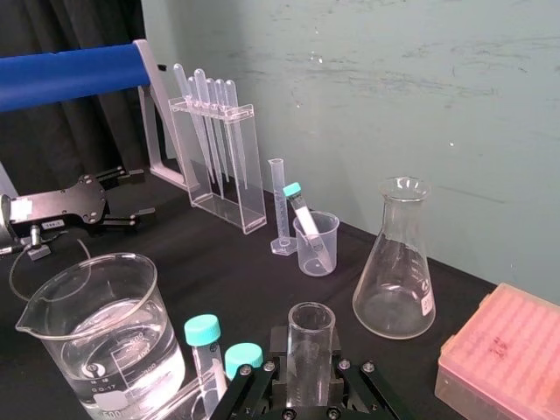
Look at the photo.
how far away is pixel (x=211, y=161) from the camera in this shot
Looks like 59.7 cm.
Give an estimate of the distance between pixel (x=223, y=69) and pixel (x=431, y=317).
It's about 95.2 cm.
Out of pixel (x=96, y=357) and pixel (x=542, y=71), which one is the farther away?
The more distant is pixel (x=542, y=71).
